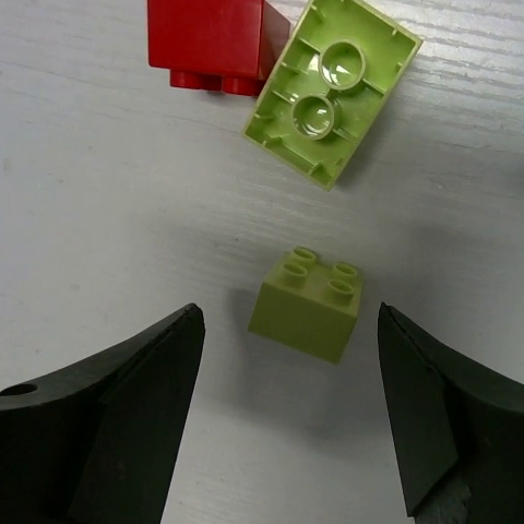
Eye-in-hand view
Measured left/right from the fingertips, the upturned pale brick seen at (x=332, y=87) sits 1.3 cm right.
Ignoring sideways offset, the upturned pale brick seen at (x=332, y=87) is ahead of the fingertips along the approach axis by 3.1 cm.
Along the tool axis, the red brick seen at (x=215, y=45) sits beyond the tool tip by 3.4 cm.
In this image, the red brick seen at (x=215, y=45) sits on the gripper's left.
Right now, the small pale yellow-green brick seen at (x=306, y=307) is 1.9 cm from the gripper tips.
